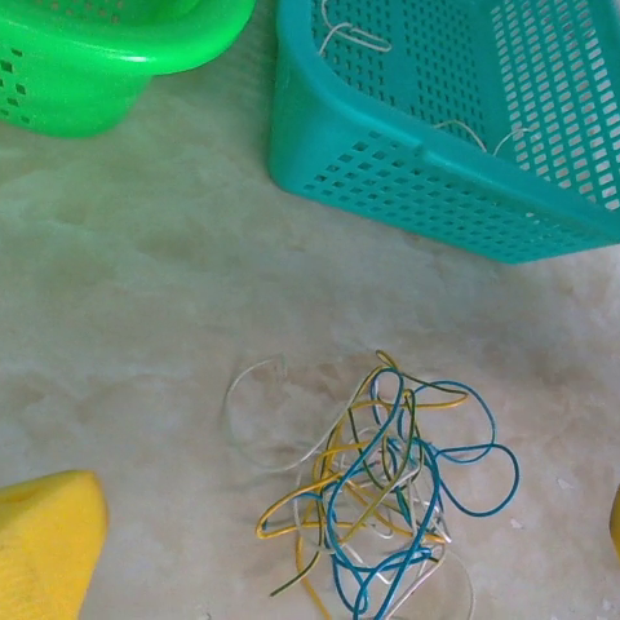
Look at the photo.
Tell me how to nudge the arm so it's aiming right at the green basket seen at (14, 67). Give it in centimetres. A rough figure will do.
left 12, up 7
From the end effector's own viewpoint, up or down to point at the teal basket seen at (487, 128)?
up
In image terms, is the teal basket seen at (487, 128) left of the end effector? Return a boolean.
False
How far must the end effector move forward until its tips are level with the teal basket seen at (487, 128) (centimetres)? A rough figure will do. Just the number.
37
